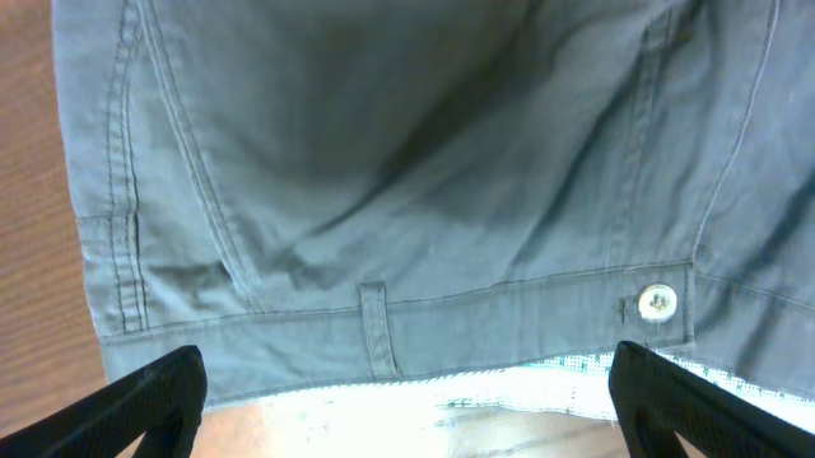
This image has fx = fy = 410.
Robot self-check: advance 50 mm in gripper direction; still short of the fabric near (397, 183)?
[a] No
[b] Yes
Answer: [b]
